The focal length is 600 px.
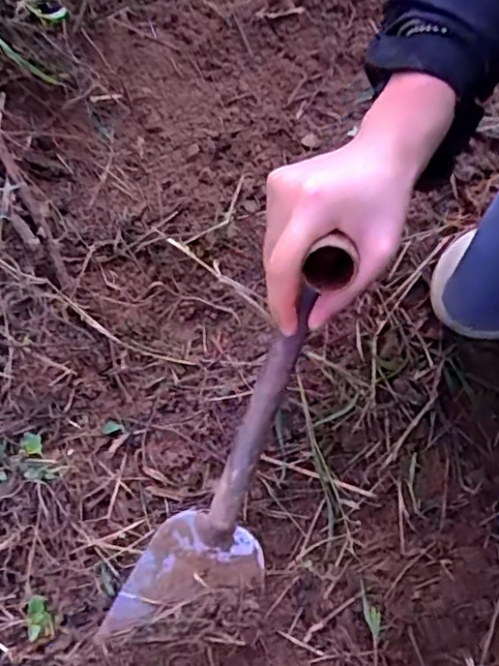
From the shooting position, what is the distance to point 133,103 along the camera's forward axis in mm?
572

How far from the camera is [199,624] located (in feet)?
1.268

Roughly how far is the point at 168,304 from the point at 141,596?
0.235 metres

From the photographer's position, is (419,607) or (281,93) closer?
(419,607)

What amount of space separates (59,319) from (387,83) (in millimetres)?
292

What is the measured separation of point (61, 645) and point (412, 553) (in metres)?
0.271

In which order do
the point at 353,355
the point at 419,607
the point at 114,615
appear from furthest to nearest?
the point at 353,355 > the point at 419,607 > the point at 114,615

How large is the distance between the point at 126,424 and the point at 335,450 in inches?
6.61

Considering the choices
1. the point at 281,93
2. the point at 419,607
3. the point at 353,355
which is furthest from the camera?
the point at 281,93

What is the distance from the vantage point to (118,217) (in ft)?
1.679

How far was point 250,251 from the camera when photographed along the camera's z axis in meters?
0.532

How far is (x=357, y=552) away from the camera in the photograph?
0.458 metres

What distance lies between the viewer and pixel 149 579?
396 mm

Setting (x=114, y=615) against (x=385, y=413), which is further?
(x=385, y=413)

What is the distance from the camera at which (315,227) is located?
0.322 metres

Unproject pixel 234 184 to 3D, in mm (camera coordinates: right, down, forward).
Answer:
(-14, -130, 546)

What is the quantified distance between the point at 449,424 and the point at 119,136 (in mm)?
383

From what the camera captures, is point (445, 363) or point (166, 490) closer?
point (166, 490)

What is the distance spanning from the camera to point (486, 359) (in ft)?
1.687

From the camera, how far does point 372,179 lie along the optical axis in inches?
13.21

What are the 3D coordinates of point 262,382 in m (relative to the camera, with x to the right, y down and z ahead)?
(0.008, 0.030, 0.366)

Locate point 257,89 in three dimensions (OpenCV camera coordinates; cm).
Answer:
(0.7, -22.4, 58.1)

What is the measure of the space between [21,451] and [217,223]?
0.250 metres
